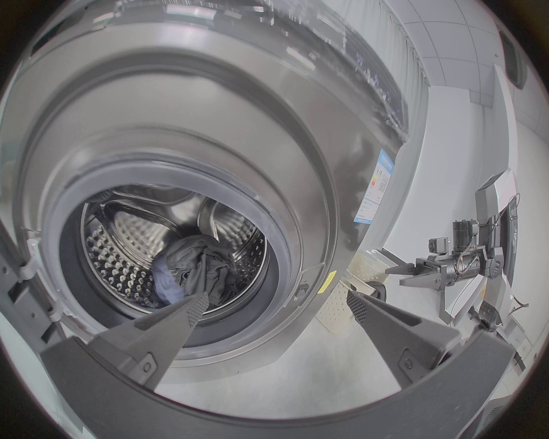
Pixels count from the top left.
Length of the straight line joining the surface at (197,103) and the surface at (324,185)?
13.7 centimeters
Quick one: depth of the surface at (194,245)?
31.8 centimeters
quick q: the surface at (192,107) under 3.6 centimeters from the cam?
Nope
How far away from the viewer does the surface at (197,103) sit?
8.1 centimeters
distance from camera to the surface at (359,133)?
13.6 centimeters
